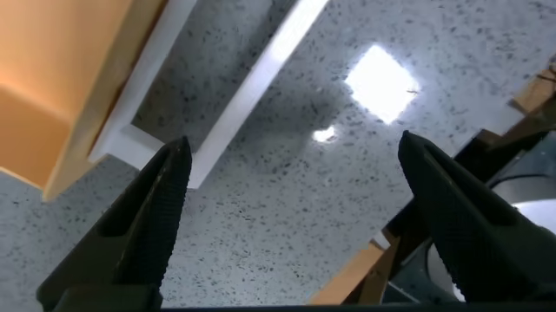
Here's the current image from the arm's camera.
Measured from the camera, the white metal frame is 6 in away.
